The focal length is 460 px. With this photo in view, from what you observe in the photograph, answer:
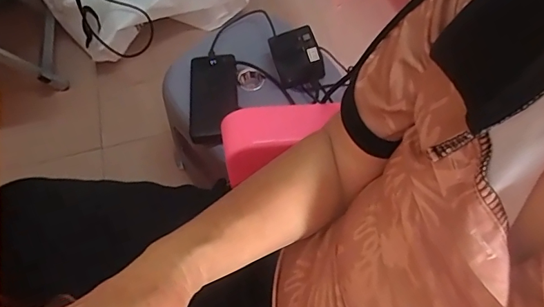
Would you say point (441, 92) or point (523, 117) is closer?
point (523, 117)

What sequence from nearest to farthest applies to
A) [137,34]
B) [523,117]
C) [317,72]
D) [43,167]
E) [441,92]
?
[523,117]
[441,92]
[317,72]
[43,167]
[137,34]

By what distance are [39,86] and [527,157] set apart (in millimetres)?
1145

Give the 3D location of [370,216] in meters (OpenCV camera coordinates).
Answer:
(0.076, 0.048, 0.350)

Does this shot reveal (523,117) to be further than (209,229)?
No

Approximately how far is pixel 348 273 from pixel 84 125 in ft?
3.020

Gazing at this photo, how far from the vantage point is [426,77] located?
0.295 m

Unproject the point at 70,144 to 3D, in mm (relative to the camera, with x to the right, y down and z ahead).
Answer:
(-478, -22, 1082)

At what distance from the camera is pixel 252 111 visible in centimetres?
47.2

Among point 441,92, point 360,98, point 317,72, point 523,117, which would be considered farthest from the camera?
point 317,72

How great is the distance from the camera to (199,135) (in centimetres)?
67.9

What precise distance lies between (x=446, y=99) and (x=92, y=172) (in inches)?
35.42

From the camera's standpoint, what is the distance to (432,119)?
11.39 inches

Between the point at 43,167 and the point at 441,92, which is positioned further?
the point at 43,167

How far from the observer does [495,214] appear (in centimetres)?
22.4

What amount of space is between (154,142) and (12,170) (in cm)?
29.8

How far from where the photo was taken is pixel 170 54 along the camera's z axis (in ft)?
3.841

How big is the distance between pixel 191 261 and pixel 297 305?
13.1 centimetres

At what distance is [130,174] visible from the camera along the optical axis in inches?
40.76

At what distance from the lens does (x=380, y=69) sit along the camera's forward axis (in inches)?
13.40

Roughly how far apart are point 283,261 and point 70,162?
0.758m

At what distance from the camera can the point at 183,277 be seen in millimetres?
282

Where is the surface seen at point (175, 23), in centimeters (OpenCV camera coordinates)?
(-24.4, -32.7, 115.1)
